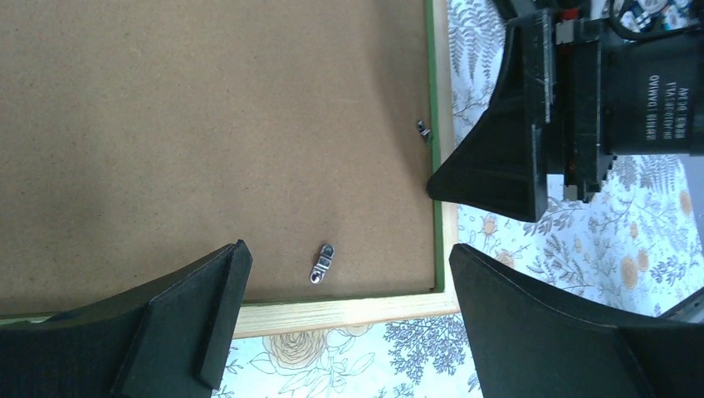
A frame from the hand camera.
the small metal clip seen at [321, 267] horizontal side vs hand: left
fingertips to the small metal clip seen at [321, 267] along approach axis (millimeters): 22
